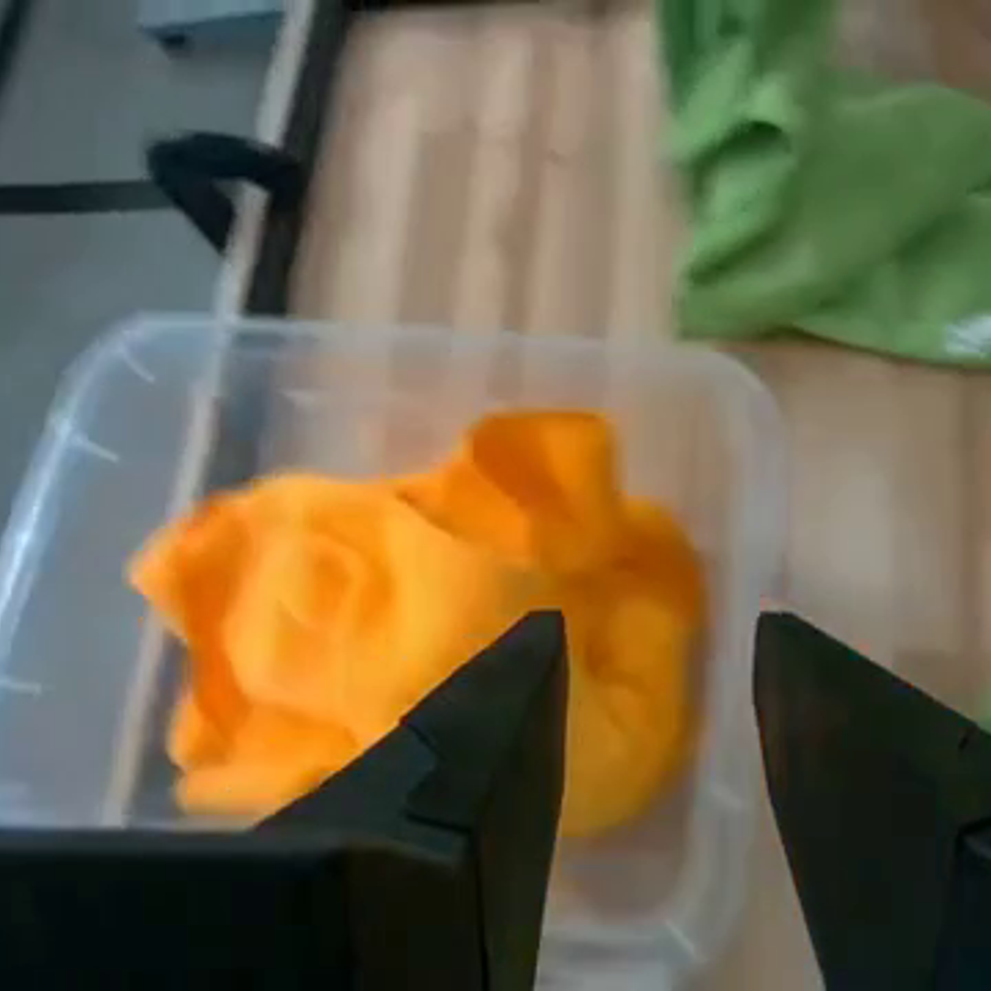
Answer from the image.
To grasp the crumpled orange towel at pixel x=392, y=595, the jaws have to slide left.
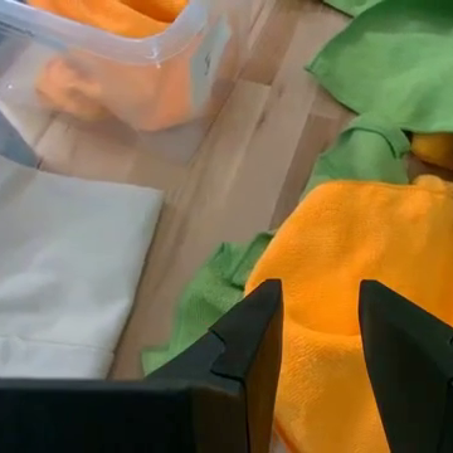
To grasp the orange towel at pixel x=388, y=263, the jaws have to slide right.
